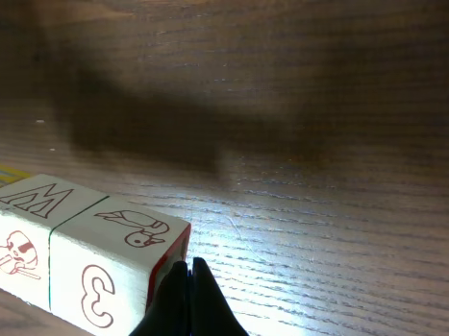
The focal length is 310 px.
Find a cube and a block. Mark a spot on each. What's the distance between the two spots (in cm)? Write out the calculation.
Cube: pixel (20, 211), depth ≈ 9.1 cm
Block: pixel (118, 246), depth ≈ 8.3 cm
Offset across the image ≈ 3.1 cm
Depth offset = 9.1 − 8.3 = 0.8 cm
Distance = √(offset across the image² + depth offset²) = √(3.1² + 0.8²) = 3.2 cm
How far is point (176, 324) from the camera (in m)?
0.060
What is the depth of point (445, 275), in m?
0.118
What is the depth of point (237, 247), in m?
0.145
